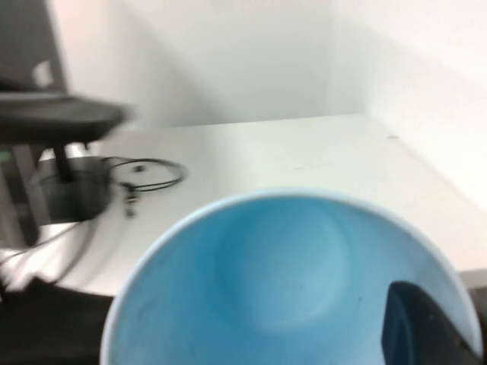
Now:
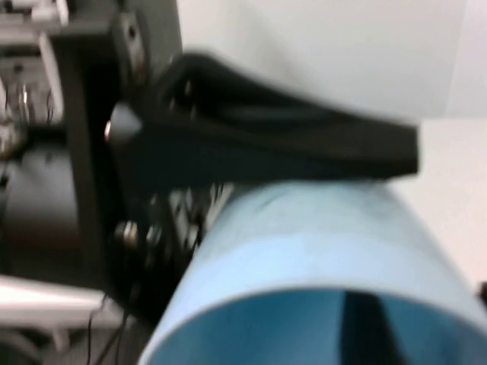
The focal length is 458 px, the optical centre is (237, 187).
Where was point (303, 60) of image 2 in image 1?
[193, 67]
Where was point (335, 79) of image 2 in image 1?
[224, 85]
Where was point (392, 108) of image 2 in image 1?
[279, 111]
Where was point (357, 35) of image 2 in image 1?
[240, 43]
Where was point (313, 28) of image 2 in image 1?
[198, 37]
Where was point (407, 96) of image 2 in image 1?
[291, 99]
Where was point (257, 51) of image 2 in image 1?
[146, 59]
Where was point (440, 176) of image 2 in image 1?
[316, 171]
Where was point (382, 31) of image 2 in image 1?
[263, 39]
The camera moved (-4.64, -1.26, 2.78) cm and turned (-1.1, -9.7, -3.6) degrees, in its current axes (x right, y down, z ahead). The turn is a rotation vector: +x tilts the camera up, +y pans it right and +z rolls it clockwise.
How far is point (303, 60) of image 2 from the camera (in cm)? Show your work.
Same point in image 1: (193, 67)
Lens distortion: small
With the camera's turn undone = (193, 67) rotated by (1.1, 9.7, 3.6) degrees = (279, 58)
Parallax in x = 279 - 303 = -24 px
Pixels from centre = 279 - 237 = 42 px
Depth = (focal length * move right - pixels from centre * move ahead) / parallax = (458 * (-4.64) - 42 * 2.78) / (-24) = (-2125.12 - 116.76) / (-24) = -2241.88 / (-24) = 93.4 cm
